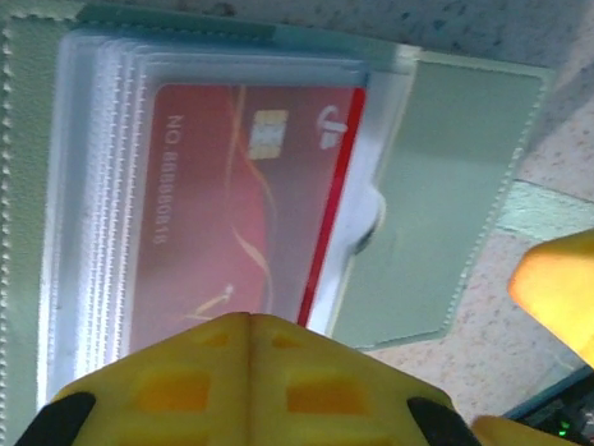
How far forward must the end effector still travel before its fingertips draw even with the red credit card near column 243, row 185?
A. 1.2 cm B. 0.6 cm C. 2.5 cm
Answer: C
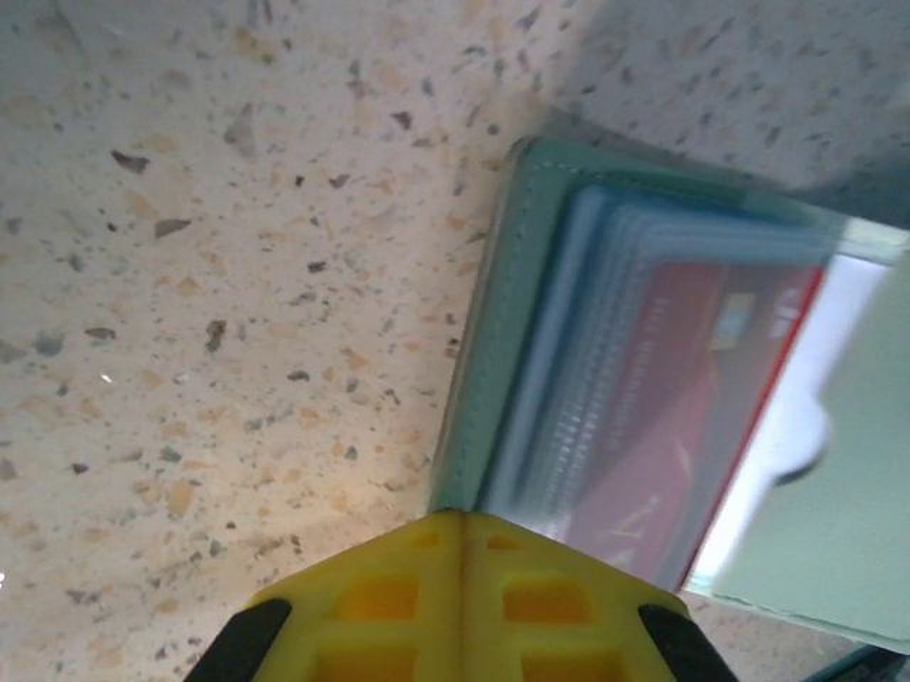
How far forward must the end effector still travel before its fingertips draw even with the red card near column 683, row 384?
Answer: 2.0 cm
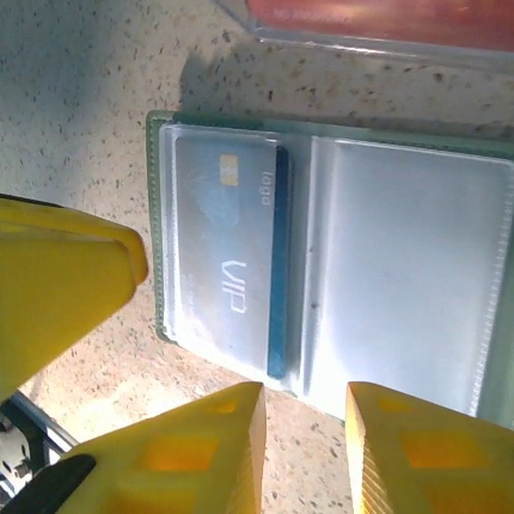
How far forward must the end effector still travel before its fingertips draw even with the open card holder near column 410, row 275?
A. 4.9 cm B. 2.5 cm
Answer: A
